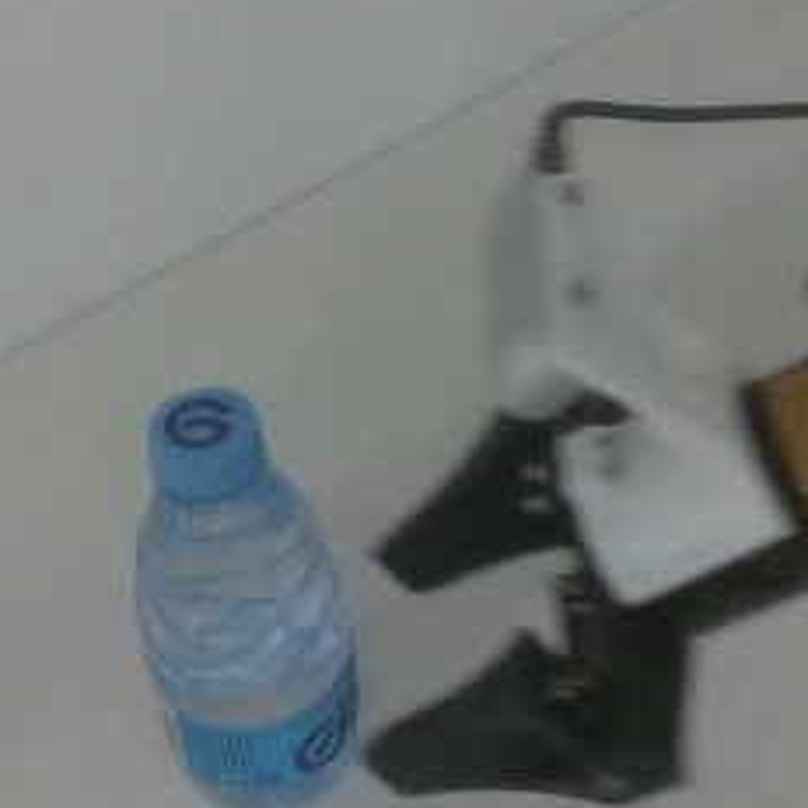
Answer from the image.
What is the depth value of the bottle? 461 mm
narrower than 44 mm, the bottle? Yes or no? no
